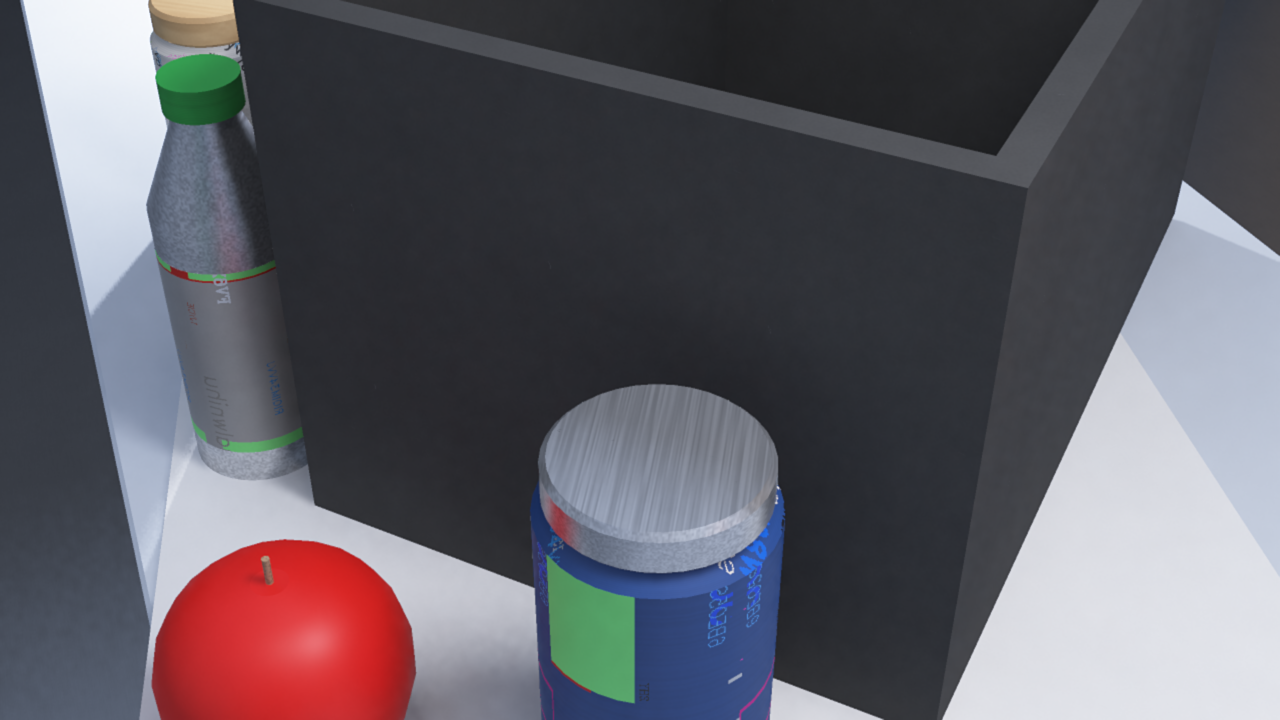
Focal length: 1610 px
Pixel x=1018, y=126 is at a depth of 0.45 meters.
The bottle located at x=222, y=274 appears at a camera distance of 0.60 meters.
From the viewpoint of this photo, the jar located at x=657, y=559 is 0.43 meters away.
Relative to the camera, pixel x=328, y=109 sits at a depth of 0.52 meters.
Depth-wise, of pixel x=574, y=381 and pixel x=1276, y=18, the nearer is pixel x=574, y=381.
